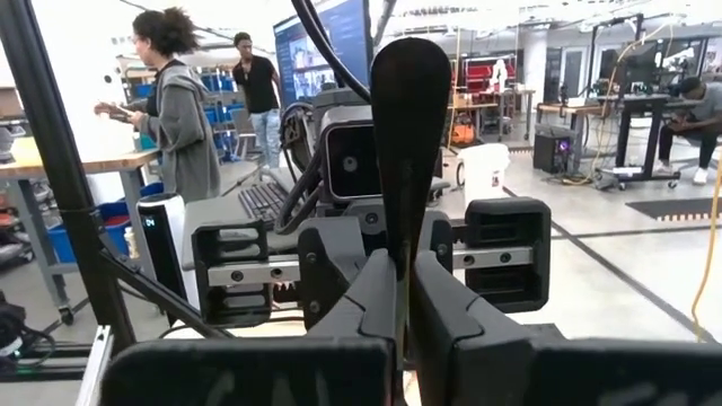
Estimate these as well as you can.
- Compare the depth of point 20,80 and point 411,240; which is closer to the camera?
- point 411,240
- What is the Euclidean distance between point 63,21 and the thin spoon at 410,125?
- 4.7 m
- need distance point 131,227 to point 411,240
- 2.4 m
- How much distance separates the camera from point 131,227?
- 2.1 m
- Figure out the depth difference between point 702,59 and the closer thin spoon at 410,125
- 4.0 m
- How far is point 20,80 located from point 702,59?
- 5.7 m
